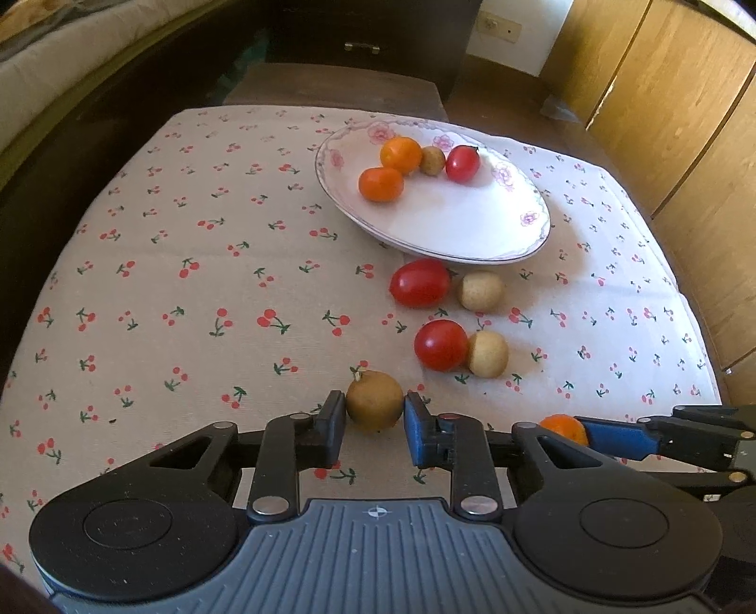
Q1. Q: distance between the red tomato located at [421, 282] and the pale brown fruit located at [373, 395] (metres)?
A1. 0.084 m

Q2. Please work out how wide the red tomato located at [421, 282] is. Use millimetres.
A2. 37 mm

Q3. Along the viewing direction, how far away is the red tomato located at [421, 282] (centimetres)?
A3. 20.5 cm

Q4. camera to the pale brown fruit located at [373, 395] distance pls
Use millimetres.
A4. 147 mm

